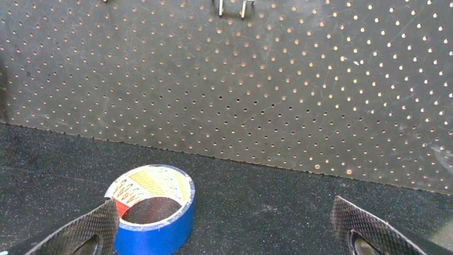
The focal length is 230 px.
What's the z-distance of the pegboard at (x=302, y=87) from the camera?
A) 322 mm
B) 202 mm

A

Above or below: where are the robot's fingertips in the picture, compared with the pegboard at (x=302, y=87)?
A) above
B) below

B

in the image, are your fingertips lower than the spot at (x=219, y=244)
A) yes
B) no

B

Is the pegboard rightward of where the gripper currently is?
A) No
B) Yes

B

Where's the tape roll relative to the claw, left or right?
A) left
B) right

A

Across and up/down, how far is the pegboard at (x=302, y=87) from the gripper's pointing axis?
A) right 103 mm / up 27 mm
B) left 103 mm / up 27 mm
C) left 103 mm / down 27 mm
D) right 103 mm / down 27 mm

D

